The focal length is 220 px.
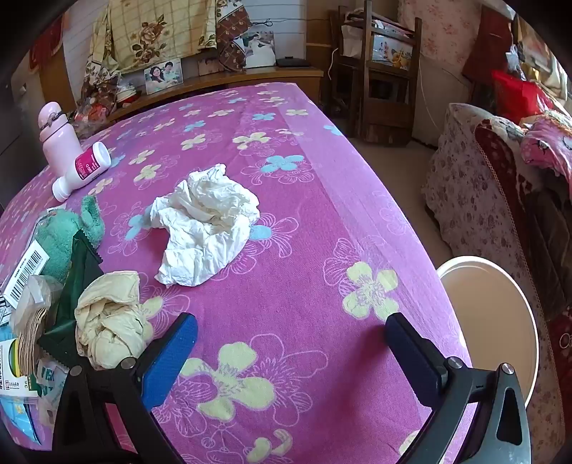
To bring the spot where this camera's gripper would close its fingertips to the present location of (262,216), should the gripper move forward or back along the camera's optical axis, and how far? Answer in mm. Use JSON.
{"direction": "forward", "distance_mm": 31}

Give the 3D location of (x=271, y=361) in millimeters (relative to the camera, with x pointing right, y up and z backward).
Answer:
(-9, -54, -102)

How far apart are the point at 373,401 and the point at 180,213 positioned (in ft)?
0.54

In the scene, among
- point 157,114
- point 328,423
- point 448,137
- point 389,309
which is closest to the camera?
point 328,423

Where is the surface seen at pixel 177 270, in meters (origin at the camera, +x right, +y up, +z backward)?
(-0.062, -0.009, -0.113)

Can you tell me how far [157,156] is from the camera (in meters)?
0.23

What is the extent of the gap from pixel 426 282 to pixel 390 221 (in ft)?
0.18

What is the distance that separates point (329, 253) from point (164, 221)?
113mm

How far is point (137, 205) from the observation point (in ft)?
0.58

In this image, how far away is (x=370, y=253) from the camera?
0.458ft

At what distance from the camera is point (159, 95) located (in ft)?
2.78

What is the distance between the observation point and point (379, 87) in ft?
3.22

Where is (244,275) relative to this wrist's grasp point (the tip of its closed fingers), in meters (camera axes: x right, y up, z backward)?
(-0.028, 0.023, -0.002)

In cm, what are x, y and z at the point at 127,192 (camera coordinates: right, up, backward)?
(-18.1, 6.8, -19.2)

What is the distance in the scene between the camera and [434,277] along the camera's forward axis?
12.8cm

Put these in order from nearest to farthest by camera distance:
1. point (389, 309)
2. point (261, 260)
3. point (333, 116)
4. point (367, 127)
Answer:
point (389, 309) < point (261, 260) < point (367, 127) < point (333, 116)

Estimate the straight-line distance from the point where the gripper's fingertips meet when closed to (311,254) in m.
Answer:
0.04

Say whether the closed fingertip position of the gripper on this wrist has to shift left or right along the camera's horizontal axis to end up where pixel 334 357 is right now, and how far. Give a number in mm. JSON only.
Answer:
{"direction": "right", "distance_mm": 22}

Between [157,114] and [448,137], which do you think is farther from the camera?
[448,137]

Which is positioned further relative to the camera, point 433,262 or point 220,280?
point 433,262

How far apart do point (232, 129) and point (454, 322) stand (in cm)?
32.5

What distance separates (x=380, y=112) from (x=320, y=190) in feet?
3.84

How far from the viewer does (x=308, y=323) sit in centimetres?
11.3

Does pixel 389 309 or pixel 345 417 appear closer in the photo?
pixel 345 417

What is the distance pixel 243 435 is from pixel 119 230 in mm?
189

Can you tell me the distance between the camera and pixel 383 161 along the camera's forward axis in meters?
1.02

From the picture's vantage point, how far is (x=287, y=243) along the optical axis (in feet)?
0.48
